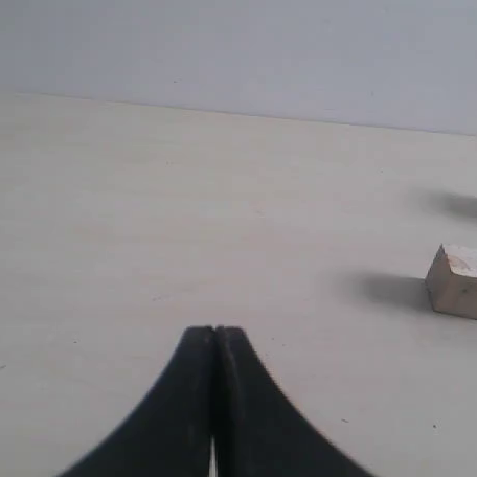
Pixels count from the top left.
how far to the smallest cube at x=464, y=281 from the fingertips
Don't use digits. Thirty-two centimetres.
